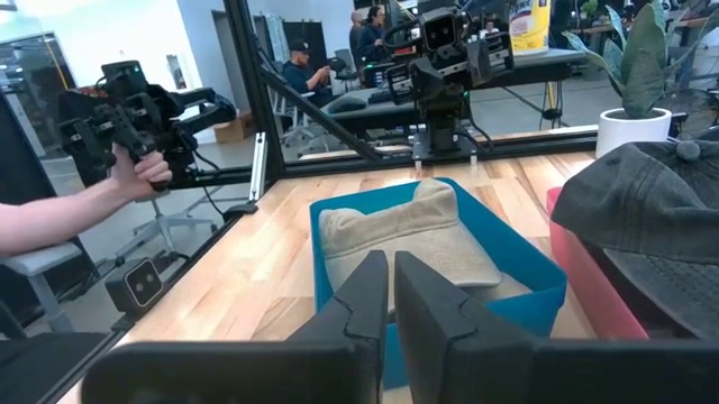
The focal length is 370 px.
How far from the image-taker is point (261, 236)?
569 mm

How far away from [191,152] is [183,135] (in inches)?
1.80

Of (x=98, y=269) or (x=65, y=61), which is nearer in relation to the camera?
(x=98, y=269)

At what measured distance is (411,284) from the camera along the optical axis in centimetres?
8.4

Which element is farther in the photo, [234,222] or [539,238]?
[234,222]

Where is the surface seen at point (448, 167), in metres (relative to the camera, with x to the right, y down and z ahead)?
(0.176, -0.070, 0.706)

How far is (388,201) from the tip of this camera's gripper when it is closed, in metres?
0.345

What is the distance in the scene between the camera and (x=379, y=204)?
1.486ft

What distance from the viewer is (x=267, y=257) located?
50.9cm

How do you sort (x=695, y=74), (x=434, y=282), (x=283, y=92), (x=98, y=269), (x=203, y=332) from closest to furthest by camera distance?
(x=434, y=282) → (x=203, y=332) → (x=283, y=92) → (x=98, y=269) → (x=695, y=74)

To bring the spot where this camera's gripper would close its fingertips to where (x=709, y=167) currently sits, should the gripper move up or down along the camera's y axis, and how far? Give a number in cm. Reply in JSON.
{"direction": "up", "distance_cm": 4.9}

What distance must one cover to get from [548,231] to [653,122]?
0.274 metres

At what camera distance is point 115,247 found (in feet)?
7.643

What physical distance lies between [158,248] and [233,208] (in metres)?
2.083

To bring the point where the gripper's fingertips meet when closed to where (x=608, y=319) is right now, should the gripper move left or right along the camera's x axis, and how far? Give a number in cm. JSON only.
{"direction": "right", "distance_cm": 17.7}

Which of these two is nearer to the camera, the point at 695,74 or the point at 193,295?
the point at 193,295

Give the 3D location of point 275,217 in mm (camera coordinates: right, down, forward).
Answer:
(-142, 23, 629)

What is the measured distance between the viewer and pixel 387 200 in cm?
45.1

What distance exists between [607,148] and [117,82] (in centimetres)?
89.1

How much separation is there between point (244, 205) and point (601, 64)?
65.2 cm

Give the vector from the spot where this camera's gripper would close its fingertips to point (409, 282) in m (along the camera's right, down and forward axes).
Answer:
(0.002, 0.000, -0.023)

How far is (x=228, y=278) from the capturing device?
0.473 meters

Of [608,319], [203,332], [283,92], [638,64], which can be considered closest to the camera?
[608,319]

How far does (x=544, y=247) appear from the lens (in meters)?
0.429

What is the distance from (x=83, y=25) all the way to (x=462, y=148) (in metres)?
4.484

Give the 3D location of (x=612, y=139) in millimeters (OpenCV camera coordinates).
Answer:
(410, -103, 581)

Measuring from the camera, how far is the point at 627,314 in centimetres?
23.7
